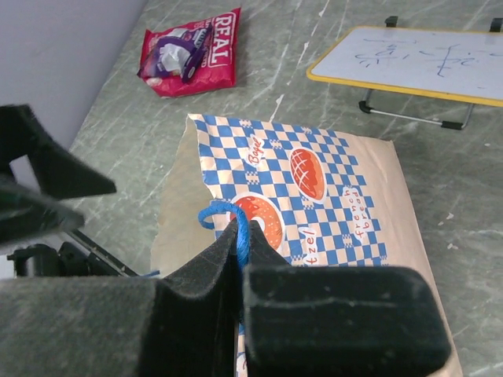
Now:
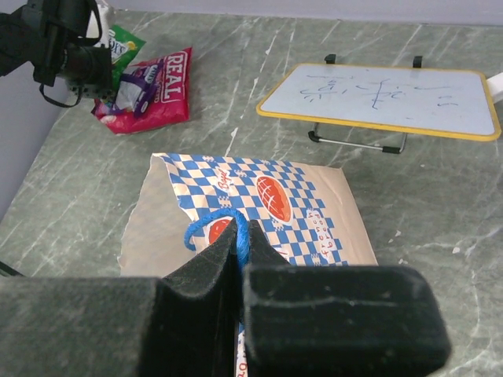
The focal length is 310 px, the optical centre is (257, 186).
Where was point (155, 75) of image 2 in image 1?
[203, 40]
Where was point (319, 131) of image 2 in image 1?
[371, 101]
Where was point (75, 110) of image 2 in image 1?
[124, 72]
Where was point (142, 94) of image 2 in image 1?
[190, 59]
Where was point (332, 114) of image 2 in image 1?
[390, 80]
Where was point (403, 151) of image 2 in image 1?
[466, 127]
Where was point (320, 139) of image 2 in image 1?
[371, 110]
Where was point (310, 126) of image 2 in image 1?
[361, 96]
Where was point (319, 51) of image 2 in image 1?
[379, 13]
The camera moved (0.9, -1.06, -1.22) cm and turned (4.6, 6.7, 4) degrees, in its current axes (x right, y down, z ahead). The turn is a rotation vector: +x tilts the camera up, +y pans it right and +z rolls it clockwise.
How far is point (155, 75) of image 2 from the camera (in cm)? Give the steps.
Match in image 1: (203, 40)
Lens distortion: small
With the camera's turn undone = (203, 40) rotated by (-4.6, -6.7, -4) degrees = (158, 71)
Parallax in y = 71 - 75 = -4 px, too small to triangulate
Estimated depth ~ 63.3 cm
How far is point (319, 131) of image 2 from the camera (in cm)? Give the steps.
Match in image 1: (371, 101)
Lens distortion: small
With the camera's turn undone = (371, 101) rotated by (-4.6, -6.7, -4) degrees = (325, 124)
Parallax in y = 124 - 131 = -7 px, too small to triangulate
Estimated depth ~ 55.0 cm
